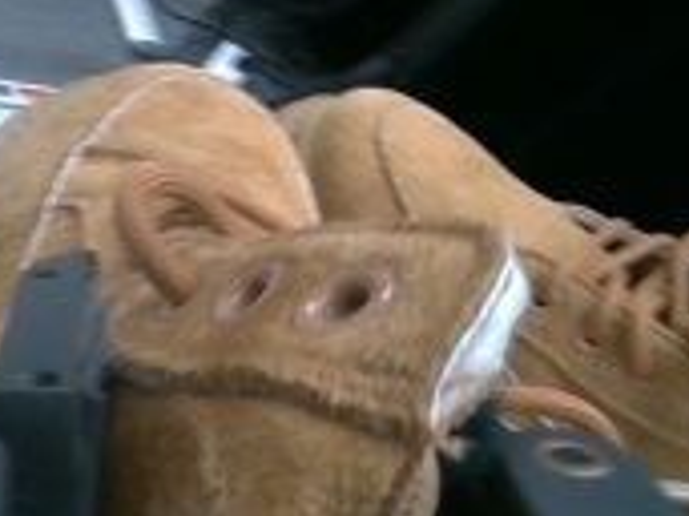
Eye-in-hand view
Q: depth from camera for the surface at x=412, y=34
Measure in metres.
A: 1.62 m.
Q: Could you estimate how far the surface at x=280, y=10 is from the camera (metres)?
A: 1.86 m.
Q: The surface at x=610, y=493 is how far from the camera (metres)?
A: 0.08 m.
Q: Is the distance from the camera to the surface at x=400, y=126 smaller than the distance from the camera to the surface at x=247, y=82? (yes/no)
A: Yes.
